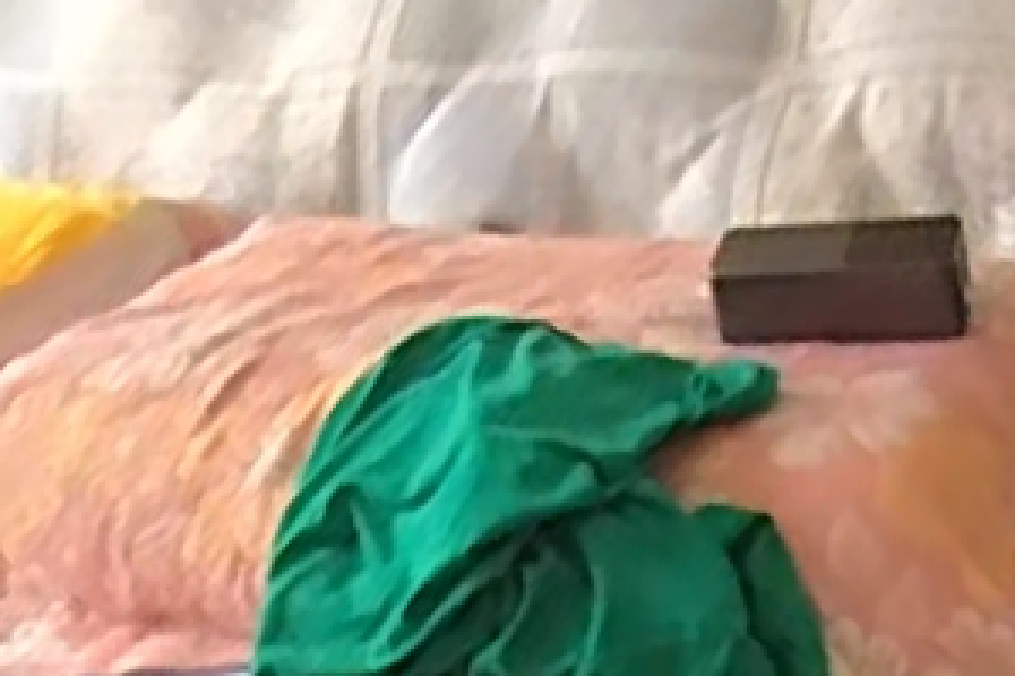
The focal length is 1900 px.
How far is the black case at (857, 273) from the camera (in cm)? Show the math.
Endpoints: (710, 286), (968, 276)
True size ≈ 13.5 cm
Apparent size = sqrt((968 - 710)^2 + (286 - 276)^2) = 258 px
Depth = focal length * true size / apparent size = 1900 * 13.5 / 258 = 99.4 cm
